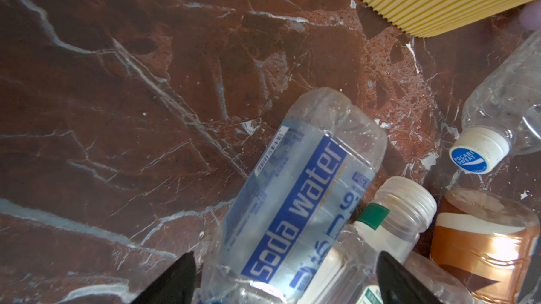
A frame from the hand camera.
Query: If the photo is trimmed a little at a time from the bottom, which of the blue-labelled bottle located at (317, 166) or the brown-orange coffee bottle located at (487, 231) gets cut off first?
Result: the brown-orange coffee bottle
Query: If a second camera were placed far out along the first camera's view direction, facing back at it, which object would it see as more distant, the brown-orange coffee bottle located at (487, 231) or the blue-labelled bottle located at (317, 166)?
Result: the blue-labelled bottle
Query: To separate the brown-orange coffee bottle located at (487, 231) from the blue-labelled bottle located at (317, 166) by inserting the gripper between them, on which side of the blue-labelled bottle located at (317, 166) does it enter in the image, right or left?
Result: right
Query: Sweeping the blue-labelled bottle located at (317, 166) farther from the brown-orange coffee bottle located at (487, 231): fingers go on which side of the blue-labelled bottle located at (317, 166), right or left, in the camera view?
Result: right
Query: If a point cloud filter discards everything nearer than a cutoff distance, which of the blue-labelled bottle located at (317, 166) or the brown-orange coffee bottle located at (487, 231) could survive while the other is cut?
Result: the brown-orange coffee bottle
